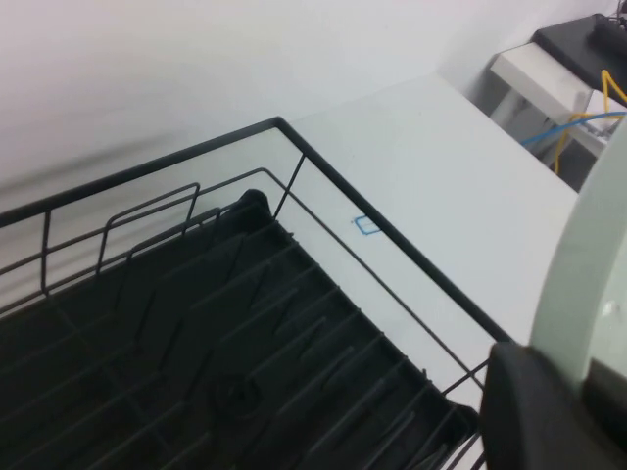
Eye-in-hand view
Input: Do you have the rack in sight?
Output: Yep.
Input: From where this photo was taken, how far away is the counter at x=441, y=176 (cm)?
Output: Approximately 80.4 centimetres.
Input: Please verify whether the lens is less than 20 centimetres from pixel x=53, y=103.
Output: Nope.
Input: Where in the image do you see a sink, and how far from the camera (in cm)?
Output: Not found.
